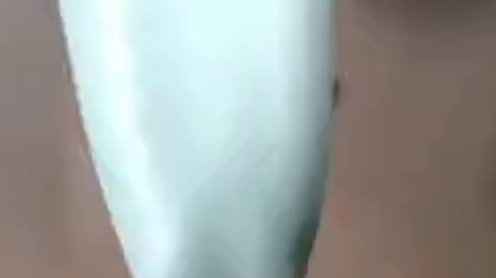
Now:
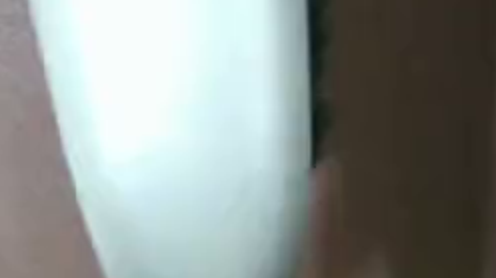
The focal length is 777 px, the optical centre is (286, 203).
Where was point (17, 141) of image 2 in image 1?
out of view
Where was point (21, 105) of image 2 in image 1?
out of view
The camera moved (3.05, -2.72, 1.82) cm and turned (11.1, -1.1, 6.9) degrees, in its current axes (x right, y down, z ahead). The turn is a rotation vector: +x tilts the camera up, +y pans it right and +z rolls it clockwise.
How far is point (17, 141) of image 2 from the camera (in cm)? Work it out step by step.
In image 1: out of view, so can't triangulate
Depth ≈ 17.6 cm
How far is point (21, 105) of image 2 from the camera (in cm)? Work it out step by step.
In image 1: out of view, so can't triangulate
Depth ≈ 17.2 cm
